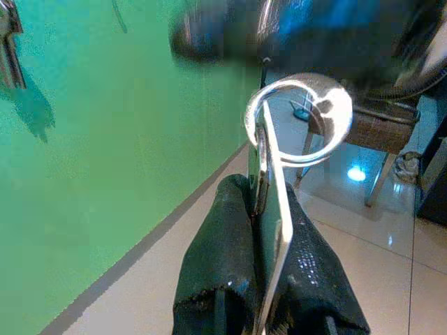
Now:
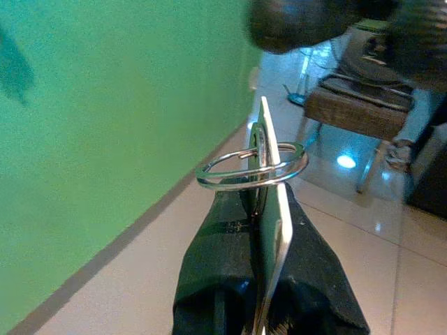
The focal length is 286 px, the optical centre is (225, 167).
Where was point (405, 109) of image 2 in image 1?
[410, 122]
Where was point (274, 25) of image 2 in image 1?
moved
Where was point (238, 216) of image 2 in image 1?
on the gripper
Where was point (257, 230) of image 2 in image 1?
on the gripper
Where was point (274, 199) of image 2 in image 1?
on the gripper
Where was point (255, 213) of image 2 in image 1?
on the gripper
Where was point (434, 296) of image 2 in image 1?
out of view
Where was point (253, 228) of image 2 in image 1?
on the gripper
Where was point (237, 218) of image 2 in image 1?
on the gripper
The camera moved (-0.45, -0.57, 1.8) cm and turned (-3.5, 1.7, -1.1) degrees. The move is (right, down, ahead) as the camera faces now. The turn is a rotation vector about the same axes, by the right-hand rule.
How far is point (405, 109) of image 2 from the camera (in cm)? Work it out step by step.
In image 1: (410, 122)
Lens distortion: small
Without the rotation = (410, 122) rotated by (3.5, -1.7, 1.1) degrees = (401, 108)
Disparity in x = 401 − 405 = -4 px, too small to triangulate
Estimated depth ≈ 97.3 cm
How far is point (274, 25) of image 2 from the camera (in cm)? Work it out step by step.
In image 1: it moved, so can't triangulate
Estimated depth ≈ 7.5 cm
